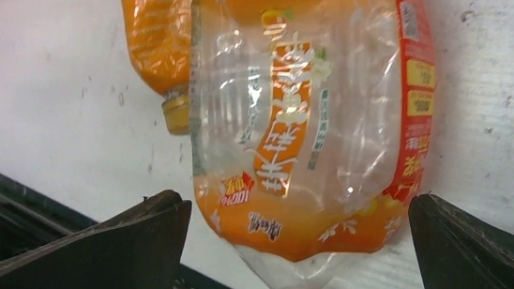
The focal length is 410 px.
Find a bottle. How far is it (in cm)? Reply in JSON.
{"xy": [312, 83], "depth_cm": 18.4}
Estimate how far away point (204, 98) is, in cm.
21.1
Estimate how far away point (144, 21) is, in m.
0.240
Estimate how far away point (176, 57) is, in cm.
23.8
